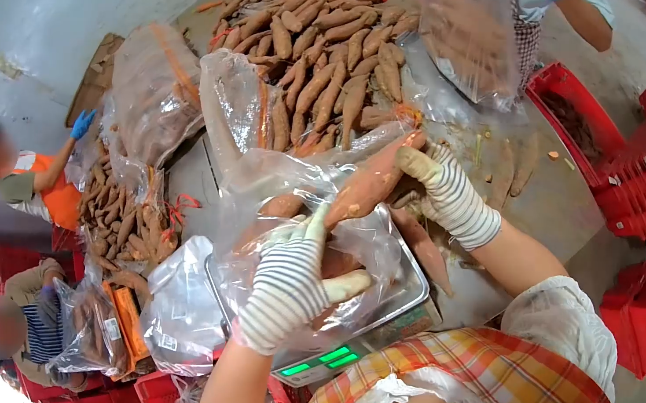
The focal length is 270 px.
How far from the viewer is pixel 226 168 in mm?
499

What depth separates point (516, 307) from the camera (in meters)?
0.261

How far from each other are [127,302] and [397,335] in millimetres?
764

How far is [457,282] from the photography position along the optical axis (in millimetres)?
450

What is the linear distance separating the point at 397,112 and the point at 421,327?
0.413 metres

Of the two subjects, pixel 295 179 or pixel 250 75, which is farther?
pixel 250 75

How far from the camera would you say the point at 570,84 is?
2.966 feet

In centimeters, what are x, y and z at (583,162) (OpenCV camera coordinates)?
(112.8, -20.8, 75.2)

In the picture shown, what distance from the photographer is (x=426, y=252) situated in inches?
17.47

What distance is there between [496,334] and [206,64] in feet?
2.618

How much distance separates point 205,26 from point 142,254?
93.5cm

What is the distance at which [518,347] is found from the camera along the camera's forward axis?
178 mm

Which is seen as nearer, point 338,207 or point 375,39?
point 338,207

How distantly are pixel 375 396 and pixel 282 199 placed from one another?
0.292 m

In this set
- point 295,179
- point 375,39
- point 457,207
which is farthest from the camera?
point 375,39

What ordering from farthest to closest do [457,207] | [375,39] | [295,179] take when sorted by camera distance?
[375,39], [295,179], [457,207]

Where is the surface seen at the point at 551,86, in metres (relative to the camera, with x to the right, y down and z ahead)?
(1.204, -0.654, 0.954)

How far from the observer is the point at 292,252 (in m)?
0.267

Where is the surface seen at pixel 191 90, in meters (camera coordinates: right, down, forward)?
(-0.340, -0.295, 0.600)

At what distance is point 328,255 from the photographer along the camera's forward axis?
343 mm

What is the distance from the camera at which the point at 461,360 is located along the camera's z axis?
0.216 metres

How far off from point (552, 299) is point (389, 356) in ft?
0.679
